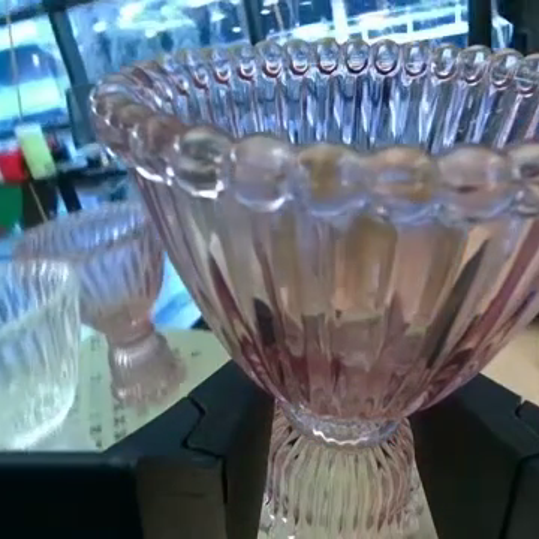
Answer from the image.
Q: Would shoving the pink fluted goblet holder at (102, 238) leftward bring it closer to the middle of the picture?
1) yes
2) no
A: 2) no
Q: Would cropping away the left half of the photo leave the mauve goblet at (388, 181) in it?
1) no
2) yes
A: 2) yes
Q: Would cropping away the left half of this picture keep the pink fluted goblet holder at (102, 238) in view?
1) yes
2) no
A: 2) no
